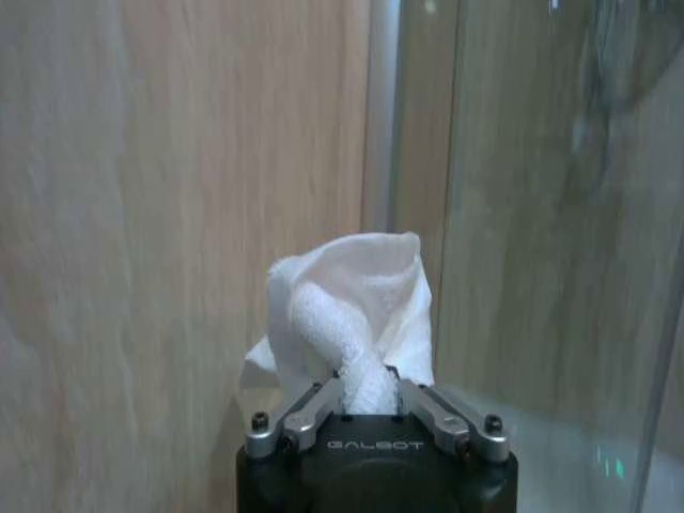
[request] Next, the distance between the spot at pixel column 226, row 485 and the spot at pixel column 192, row 436. Give it in centimeters. Use a full sentence.
[reply] A straight line from the spot at pixel column 226, row 485 to the spot at pixel column 192, row 436 would be 6.2 cm long.
[request] If you measured from the camera, would the towel seen at column 353, row 322 or the spot at pixel column 634, row 379 be closer? Use a full sentence.
[reply] For the towel seen at column 353, row 322 versus the spot at pixel column 634, row 379, closer to the camera is the towel seen at column 353, row 322.
[request] Tell me the distance from the camera to the spot at pixel column 591, row 265. Give it in centimeters. Use a full sentence.
[reply] The estimated depth of the spot at pixel column 591, row 265 from the camera is 44.2 cm.
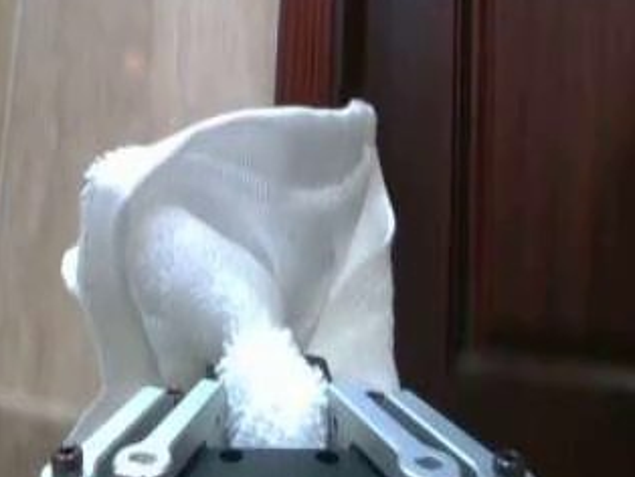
[request] Next, the distance between the towel seen at column 245, row 261 and the spot at pixel column 31, row 104. Give it in centimeters. Use a full sentence.
[reply] A straight line from the towel seen at column 245, row 261 to the spot at pixel column 31, row 104 would be 74.0 cm long.
[request] If you measured from the camera, would the spot at pixel column 557, row 205 or the towel seen at column 245, row 261 be closer? Use a full sentence.
[reply] For the spot at pixel column 557, row 205 versus the towel seen at column 245, row 261, closer to the camera is the towel seen at column 245, row 261.
[request] Tell me the distance from the camera to the spot at pixel column 31, row 372. Give it in centimeters. Use a full sentence.
[reply] The estimated depth of the spot at pixel column 31, row 372 from the camera is 78.8 cm.
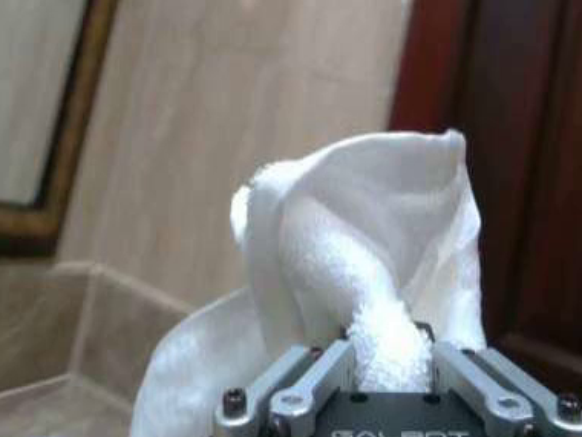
[request] Next, the distance between the towel seen at column 369, row 243 and the spot at pixel column 568, row 137. Give it in centimeters. Use a full sentence.
[reply] A straight line from the towel seen at column 369, row 243 to the spot at pixel column 568, row 137 would be 58.7 cm long.
[request] If you measured from the camera, would the spot at pixel column 184, row 54 or the towel seen at column 369, row 243 be closer? Use a full sentence.
[reply] For the spot at pixel column 184, row 54 versus the towel seen at column 369, row 243, closer to the camera is the towel seen at column 369, row 243.
[request] Tell me the distance from the camera to the spot at pixel column 568, row 137. Give it in centimeters. Use a full sentence.
[reply] The estimated depth of the spot at pixel column 568, row 137 from the camera is 66.4 cm.
